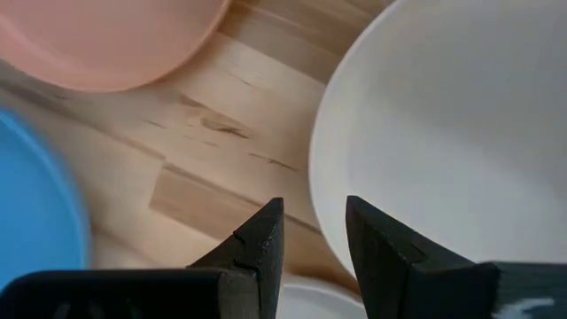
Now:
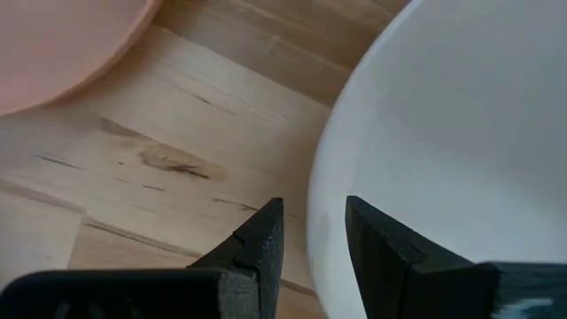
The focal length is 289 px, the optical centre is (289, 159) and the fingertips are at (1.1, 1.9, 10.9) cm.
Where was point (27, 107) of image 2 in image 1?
[137, 85]
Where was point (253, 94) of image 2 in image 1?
[281, 79]
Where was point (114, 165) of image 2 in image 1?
[186, 126]
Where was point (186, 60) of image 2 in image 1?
[236, 55]
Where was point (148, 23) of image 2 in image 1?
[214, 30]
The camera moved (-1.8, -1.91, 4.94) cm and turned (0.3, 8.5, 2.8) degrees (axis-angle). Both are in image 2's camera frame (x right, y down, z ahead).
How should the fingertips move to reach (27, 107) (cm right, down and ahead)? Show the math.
Match in image 1: (137, 85)
Lens distortion: small
With the camera's turn undone = (137, 85) rotated by (-0.3, -8.5, -2.8) degrees = (74, 89)
Parallax in x = 74 − 27 = 47 px
Pixels from centre = 74 − 289 = -215 px
Depth = (focal length × move right − pixels from centre × move ahead) / parallax = (289 × (-1.8) − (-215) × 4.94) / 47 = (-520.2 − (-1062.1)) / 47 = 541.9 / 47 = 11.5 cm
Right of the camera ≈ -10.6 cm
Down from the camera ≈ -2.1 cm
Offset = (right, down, depth) − fingertips = (-10.6, -2.1, 11.5) − (1.1, 1.9, 10.9) = (-11.7, -4.0, 0.6) cm
Between the fingers? no
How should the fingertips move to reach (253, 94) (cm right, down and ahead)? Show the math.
Match in image 1: (281, 79)
Lens distortion: small
With the camera's turn undone = (281, 79) rotated by (-0.3, -8.5, -2.8) degrees = (234, 81)
Parallax in x = 234 − 253 = -19 px
Pixels from centre = 234 − 289 = -55 px
Depth = (focal length × move right − pixels from centre × move ahead) / parallax = (289 × (-1.8) − (-55) × 4.94) / (-19) = (-520.2 − (-271.7)) / (-19) = -248.5 / (-19) = 13.1 cm
Right of the camera = (x − centre x) × depth / focal length = (253 − 289) × 13.1 / 289 = -1.6 cm
Down from the camera = (y − centre y) × depth / focal length = (94 − 159) × 13.1 / 289 = -2.9 cm
Offset = (right, down, depth) − fingertips = (-1.6, -2.9, 13.1) − (1.1, 1.9, 10.9) = (-2.7, -4.8, 2.2) cm
Between the fingers? no
